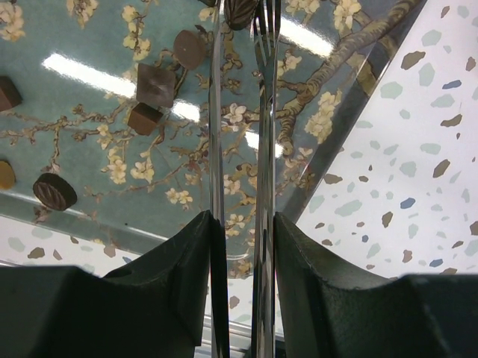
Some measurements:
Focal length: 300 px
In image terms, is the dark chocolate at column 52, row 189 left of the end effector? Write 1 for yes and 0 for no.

1

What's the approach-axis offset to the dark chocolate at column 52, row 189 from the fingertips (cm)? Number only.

7.3

